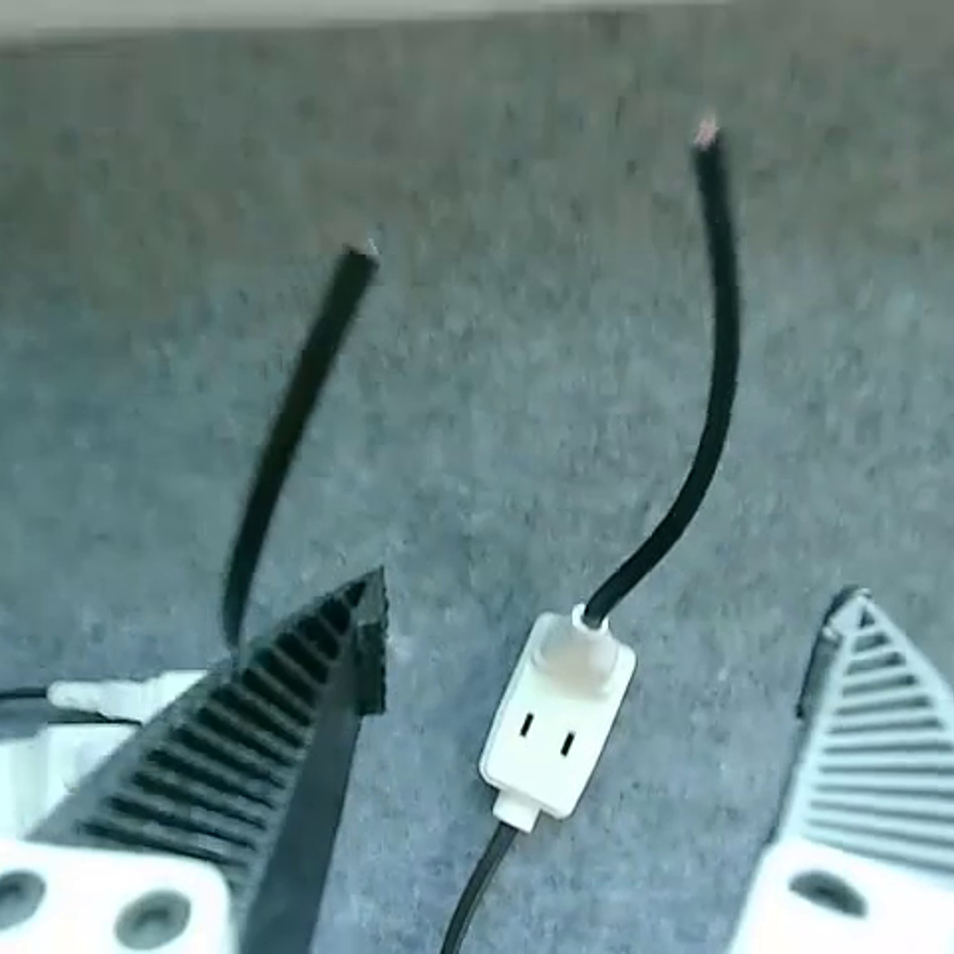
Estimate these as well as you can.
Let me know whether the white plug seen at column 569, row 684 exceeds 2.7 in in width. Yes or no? No
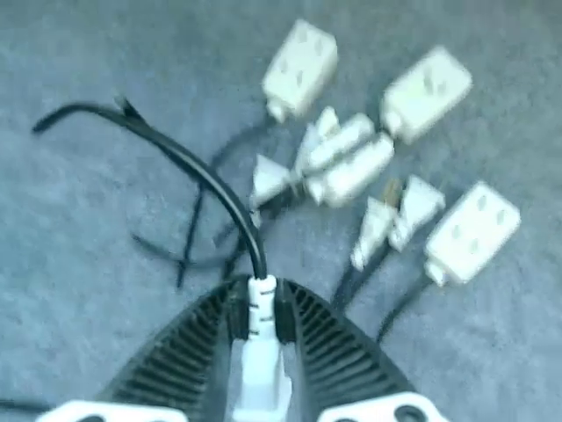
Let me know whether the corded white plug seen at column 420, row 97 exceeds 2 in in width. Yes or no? No
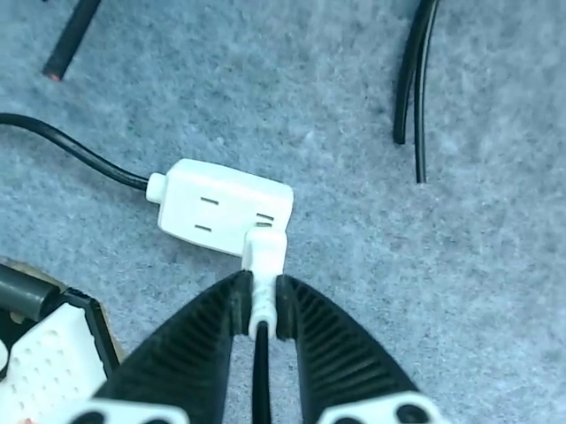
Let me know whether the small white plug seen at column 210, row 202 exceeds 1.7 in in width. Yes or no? No
